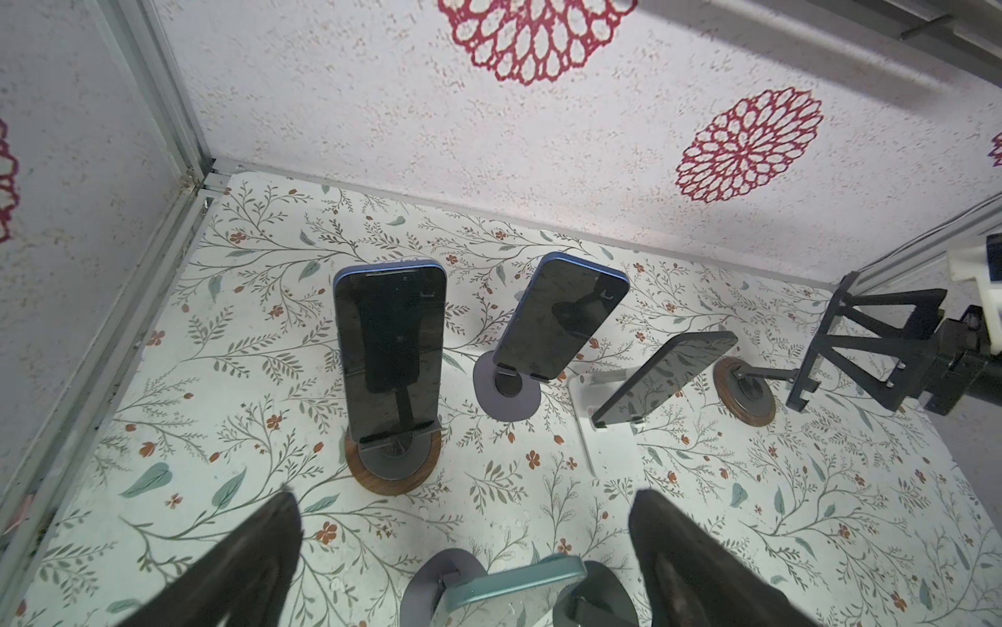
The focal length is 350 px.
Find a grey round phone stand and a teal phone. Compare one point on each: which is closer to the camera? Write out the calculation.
Grey round phone stand: at (509, 395), depth ≈ 40.3 cm
Teal phone: at (506, 599), depth ≈ 16.2 cm
Depths: 16.2 < 40.3
Answer: teal phone
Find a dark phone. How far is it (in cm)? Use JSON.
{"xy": [690, 351], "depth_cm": 29.0}
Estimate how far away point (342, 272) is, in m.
0.205
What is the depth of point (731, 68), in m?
0.409
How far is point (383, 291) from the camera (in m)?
0.217
